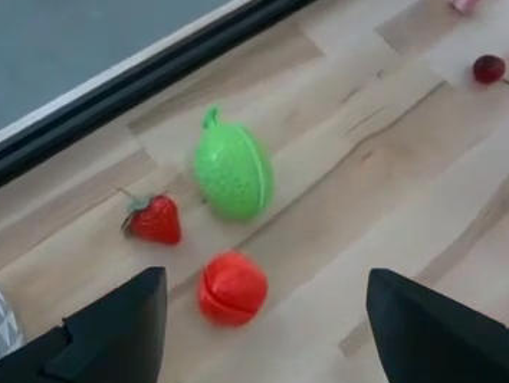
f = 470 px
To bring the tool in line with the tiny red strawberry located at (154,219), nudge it left.
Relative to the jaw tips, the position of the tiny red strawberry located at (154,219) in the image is higher.
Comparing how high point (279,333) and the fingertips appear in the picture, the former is lower.
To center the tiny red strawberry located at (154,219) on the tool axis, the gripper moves 0.057 m to the left and 0.056 m down.
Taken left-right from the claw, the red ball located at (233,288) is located 0.007 m to the left.
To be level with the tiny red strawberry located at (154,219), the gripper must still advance 0.184 m.
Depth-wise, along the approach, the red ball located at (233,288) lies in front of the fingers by 0.148 m.
